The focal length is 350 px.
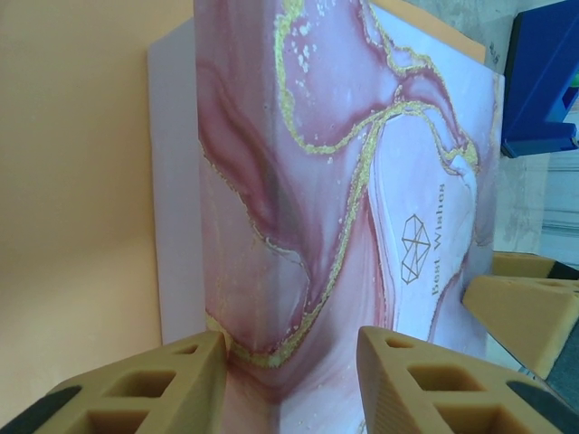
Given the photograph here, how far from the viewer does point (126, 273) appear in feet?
0.410

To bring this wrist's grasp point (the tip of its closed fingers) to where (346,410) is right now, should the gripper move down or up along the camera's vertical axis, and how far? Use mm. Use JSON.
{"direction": "down", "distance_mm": 25}

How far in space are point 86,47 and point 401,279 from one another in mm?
128

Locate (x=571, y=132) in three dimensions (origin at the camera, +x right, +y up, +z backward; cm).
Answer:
(27.6, 8.0, -33.7)

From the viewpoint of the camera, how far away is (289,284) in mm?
83

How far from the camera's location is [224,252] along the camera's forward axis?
0.089 m

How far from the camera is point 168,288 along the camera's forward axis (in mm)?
126

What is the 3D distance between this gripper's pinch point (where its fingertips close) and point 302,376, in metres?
0.009

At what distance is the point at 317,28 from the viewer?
0.263ft

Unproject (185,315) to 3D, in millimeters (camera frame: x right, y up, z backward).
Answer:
(-34, -34, -120)

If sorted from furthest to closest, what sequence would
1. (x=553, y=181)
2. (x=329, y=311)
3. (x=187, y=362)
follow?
(x=553, y=181)
(x=329, y=311)
(x=187, y=362)

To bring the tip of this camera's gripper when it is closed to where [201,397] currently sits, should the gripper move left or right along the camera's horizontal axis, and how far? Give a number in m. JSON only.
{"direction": "left", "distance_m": 0.018}

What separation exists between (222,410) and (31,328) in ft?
0.213

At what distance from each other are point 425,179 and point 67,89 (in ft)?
0.398

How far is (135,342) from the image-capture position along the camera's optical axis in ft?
0.425

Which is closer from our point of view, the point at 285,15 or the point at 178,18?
the point at 285,15

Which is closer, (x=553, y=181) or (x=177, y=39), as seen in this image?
(x=177, y=39)

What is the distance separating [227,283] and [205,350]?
1.7cm

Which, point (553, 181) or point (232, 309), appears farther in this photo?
point (553, 181)

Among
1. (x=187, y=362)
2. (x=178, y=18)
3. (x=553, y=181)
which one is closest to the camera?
(x=187, y=362)

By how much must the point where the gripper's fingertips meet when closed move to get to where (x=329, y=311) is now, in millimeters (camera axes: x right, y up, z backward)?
(11, 8, -1)

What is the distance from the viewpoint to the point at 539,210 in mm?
567

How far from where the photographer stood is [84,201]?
113 millimetres

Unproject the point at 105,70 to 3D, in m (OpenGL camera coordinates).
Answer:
(-0.059, 0.047, -0.114)

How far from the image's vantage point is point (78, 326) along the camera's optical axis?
0.116 m

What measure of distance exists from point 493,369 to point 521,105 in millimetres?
391
